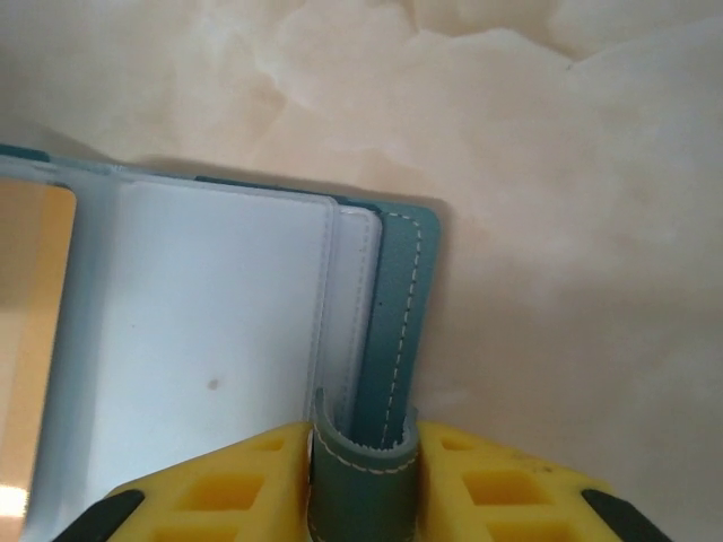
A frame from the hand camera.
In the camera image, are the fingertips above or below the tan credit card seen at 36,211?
below
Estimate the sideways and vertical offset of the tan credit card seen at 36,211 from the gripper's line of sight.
left: 77 mm; up: 41 mm
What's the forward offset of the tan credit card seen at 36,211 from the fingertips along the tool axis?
32 mm
